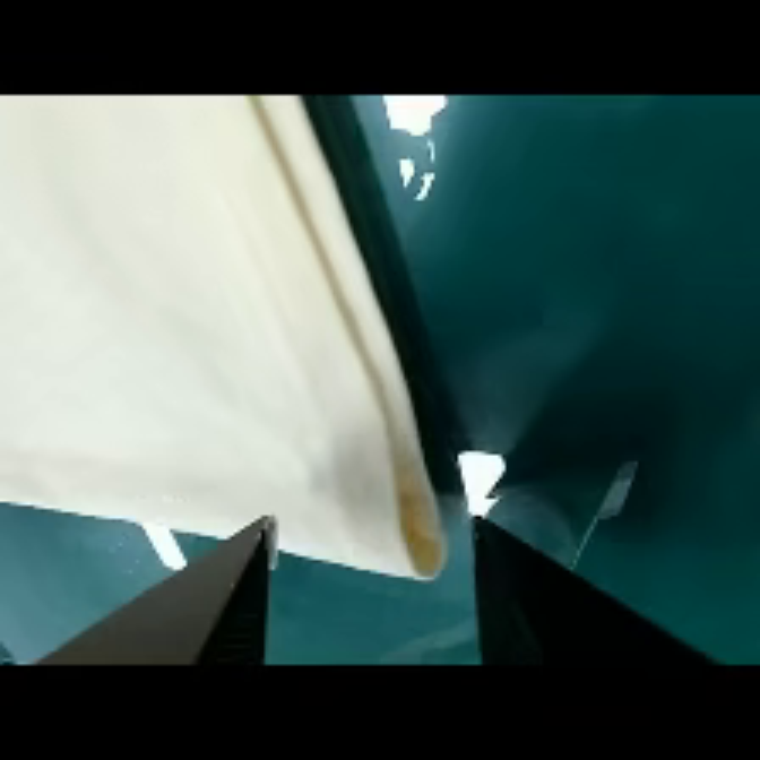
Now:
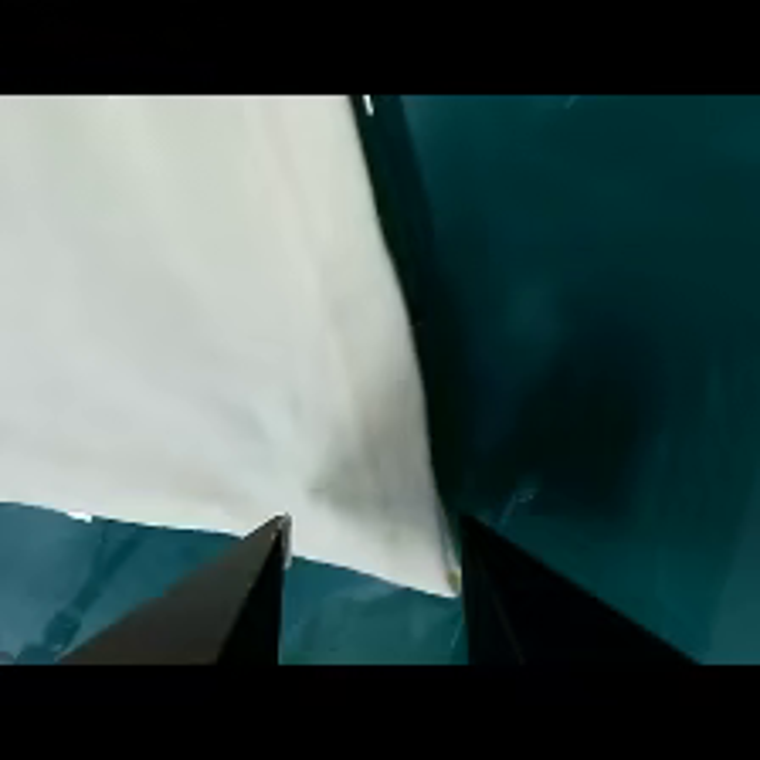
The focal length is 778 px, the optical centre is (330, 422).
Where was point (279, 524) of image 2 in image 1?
on the gripper
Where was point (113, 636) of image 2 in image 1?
on the gripper
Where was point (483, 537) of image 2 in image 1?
on the gripper
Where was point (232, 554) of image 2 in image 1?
on the gripper
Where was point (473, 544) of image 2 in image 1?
on the gripper
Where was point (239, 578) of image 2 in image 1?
on the gripper
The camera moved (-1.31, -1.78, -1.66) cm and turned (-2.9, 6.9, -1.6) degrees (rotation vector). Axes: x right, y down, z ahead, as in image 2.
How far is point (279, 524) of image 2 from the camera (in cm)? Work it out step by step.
Match in image 1: it moves with the camera, so can't triangulate
Depth by eye: about 16.4 cm
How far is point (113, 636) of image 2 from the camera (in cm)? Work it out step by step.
Match in image 1: it moves with the camera, so can't triangulate
Depth by eye: about 11.3 cm
